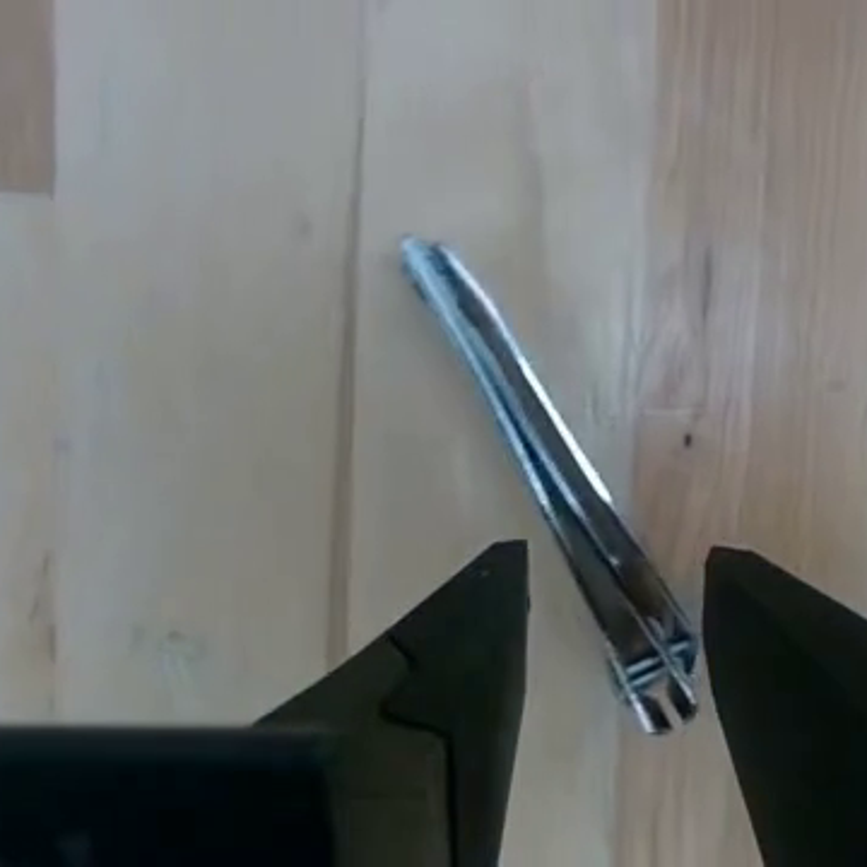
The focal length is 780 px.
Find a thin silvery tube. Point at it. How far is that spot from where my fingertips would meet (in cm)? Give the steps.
Where the fingertips would meet: at (622, 569), depth ≈ 10.9 cm
Thin silvery tube: at (547, 485), depth ≈ 12.0 cm
Ahead = object depth − fingertip depth = 12.0 − 10.9 = 1.1 cm
Right of the fingertips ≈ -1.0 cm
Down from the fingertips ≈ -1.1 cm
Straight-line distance = √(ahead² + right² + down²) = √(1.1² + (-1.0)² + (-1.1)²) = 1.8 cm
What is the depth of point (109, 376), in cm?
11.5
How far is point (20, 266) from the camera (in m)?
0.112
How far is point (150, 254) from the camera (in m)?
0.114
